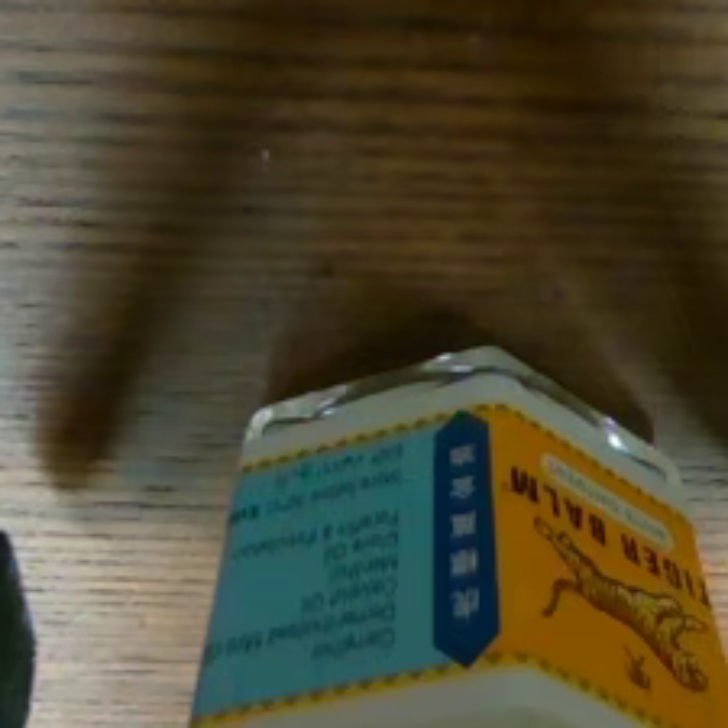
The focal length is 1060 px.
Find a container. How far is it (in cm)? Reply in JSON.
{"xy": [467, 645], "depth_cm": 6.5}
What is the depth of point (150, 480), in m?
0.100
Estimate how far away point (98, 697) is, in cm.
11.9
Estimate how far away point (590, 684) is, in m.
0.066
